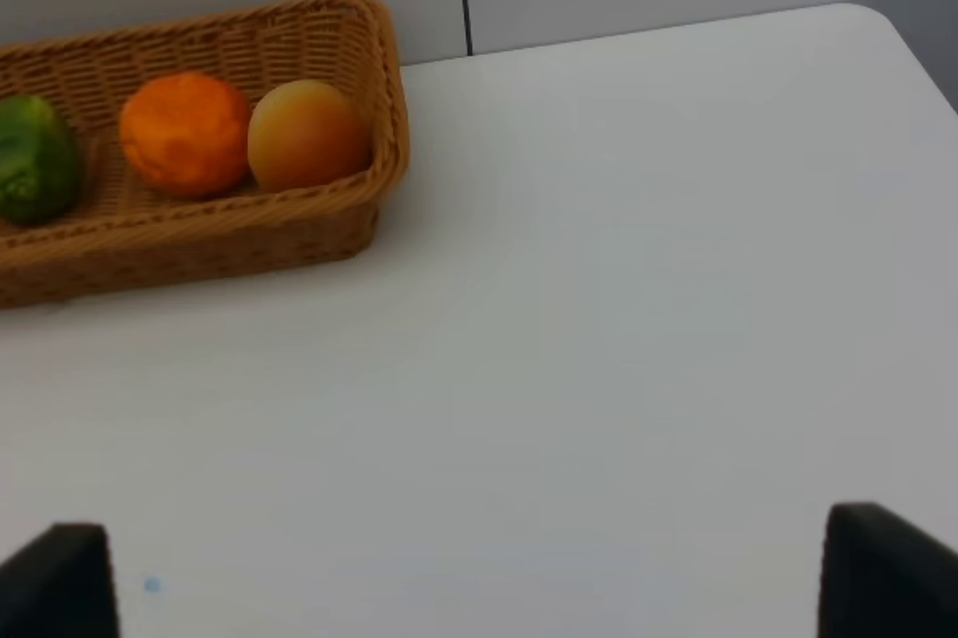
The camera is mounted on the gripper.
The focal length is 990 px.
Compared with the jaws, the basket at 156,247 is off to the left.
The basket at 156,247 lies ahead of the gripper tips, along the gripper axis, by 38.5 centimeters.
